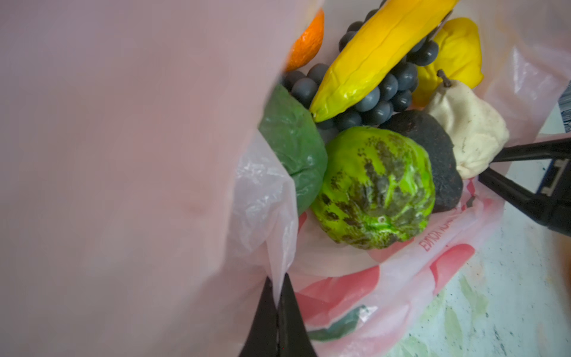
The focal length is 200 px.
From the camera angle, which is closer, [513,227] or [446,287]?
[446,287]

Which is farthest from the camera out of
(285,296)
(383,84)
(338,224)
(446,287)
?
(446,287)

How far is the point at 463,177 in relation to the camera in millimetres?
164

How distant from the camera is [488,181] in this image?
181 mm

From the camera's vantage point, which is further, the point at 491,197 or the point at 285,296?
the point at 491,197

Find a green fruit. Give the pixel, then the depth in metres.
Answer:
(294, 148), 0.092 metres

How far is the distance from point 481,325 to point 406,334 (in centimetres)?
9.6

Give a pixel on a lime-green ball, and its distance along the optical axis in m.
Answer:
(377,188), 0.101 m

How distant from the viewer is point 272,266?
0.286 ft

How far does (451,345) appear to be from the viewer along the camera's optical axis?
0.576 ft

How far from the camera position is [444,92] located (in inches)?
6.30

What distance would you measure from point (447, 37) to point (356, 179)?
15.5 cm

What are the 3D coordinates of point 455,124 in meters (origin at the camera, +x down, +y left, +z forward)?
(-0.037, -0.142, 0.162)

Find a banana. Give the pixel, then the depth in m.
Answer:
[380,53], 0.119 m

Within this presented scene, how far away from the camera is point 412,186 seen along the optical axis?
105 millimetres

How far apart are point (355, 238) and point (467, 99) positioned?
14.2 centimetres

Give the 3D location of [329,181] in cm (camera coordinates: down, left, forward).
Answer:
(0.4, -2.8, 11.3)

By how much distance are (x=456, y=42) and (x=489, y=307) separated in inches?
9.40

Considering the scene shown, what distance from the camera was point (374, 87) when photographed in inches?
5.00

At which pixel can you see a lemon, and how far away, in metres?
[460,47], 0.162 metres

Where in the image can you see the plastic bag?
[386,294]

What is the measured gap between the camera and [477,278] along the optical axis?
20.4 centimetres

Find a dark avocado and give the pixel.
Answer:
(433, 155)
